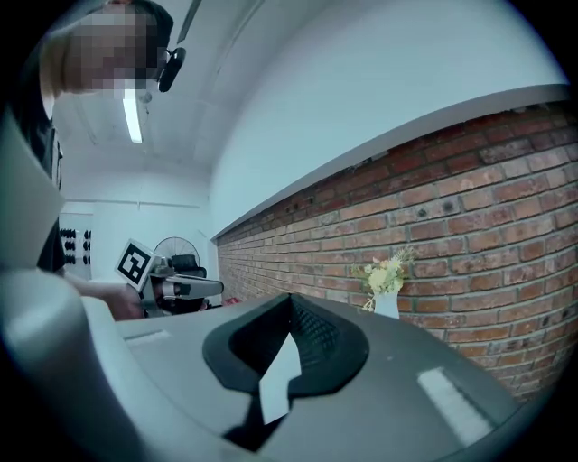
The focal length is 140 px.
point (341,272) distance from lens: 21.5 inches
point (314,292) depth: 25.5 inches
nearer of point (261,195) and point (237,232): point (261,195)
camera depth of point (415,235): 13.5 inches
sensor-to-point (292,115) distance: 23.7 inches
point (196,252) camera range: 91.2 inches
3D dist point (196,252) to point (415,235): 118.7 inches
